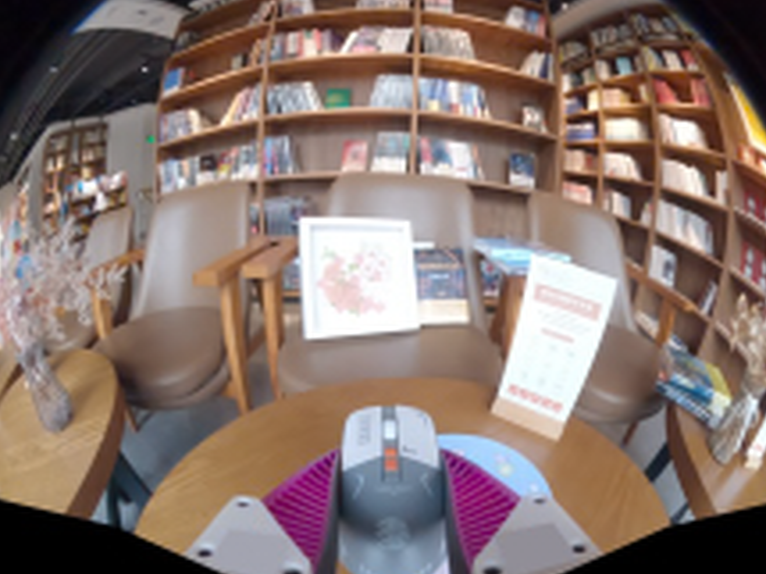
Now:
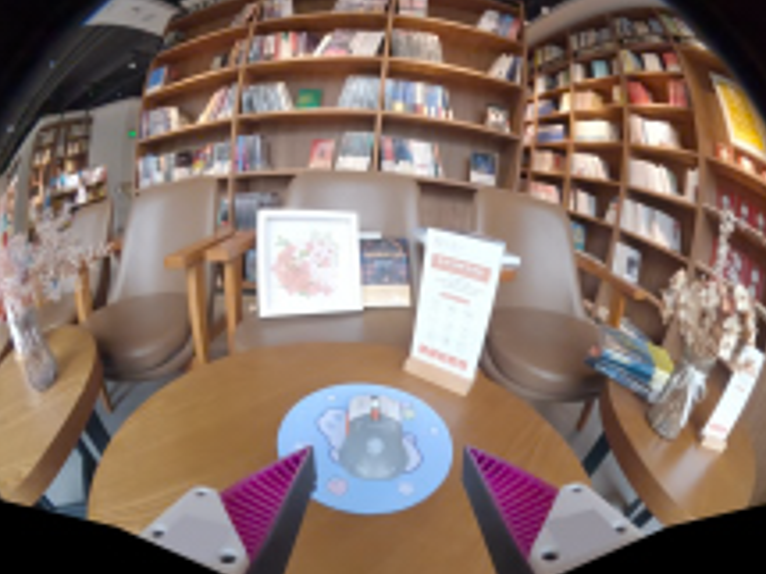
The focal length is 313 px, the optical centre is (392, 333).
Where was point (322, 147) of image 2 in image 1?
[355, 149]
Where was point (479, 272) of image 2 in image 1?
[587, 308]
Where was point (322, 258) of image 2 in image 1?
[373, 271]
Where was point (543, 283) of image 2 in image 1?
hidden
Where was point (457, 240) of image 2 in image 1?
[565, 270]
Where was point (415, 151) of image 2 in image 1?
[453, 152]
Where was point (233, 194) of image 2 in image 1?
[263, 198]
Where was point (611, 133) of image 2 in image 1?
[641, 132]
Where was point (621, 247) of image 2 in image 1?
[658, 251]
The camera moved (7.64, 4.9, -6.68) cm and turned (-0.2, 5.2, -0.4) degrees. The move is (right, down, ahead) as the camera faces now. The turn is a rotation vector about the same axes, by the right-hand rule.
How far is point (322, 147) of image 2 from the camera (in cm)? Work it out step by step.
Match in image 1: (355, 149)
Lens distortion: too large to triangulate
Depth by eye ≈ 170.0 cm
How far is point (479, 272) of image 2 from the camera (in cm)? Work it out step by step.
Match in image 1: (587, 308)
Lens distortion: too large to triangulate
Depth by eye ≈ 37.0 cm
